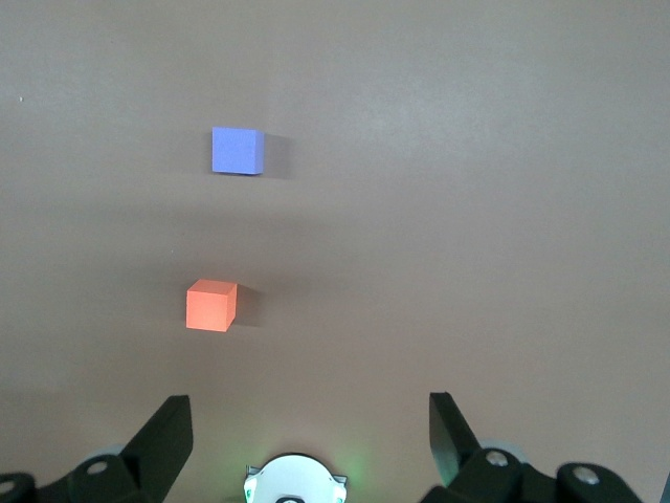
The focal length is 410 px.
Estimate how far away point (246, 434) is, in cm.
73.7
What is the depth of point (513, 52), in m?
0.57
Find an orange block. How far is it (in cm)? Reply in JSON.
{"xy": [210, 299], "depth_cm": 61.1}
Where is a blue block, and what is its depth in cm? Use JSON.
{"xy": [238, 149], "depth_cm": 55.7}
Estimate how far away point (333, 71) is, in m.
0.58
